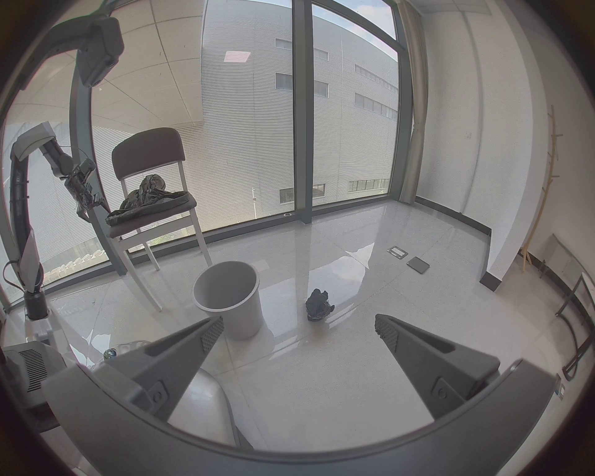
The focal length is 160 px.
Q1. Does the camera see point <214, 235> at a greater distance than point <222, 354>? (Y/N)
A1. Y

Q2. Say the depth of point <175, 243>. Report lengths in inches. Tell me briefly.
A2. Somewhere near 38.7 inches.

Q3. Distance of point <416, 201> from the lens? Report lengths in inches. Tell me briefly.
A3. About 78.1 inches from the camera.

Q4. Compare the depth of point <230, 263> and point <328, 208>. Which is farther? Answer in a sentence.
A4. Point <328, 208> is the farther one.

